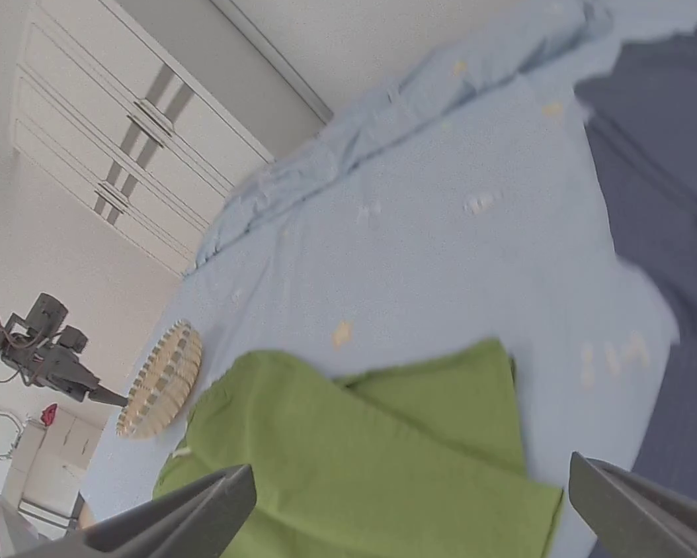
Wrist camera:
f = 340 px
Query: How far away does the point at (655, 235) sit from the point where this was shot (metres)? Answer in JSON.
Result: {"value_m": 0.204}
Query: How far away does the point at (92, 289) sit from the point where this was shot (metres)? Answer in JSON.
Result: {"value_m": 2.417}
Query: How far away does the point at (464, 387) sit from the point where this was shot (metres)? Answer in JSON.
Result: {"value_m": 0.251}
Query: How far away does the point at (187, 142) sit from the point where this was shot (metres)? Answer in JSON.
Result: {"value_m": 1.554}
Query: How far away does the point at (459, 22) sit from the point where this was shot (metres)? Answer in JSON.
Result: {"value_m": 1.256}
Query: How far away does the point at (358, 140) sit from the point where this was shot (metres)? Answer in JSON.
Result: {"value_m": 0.765}
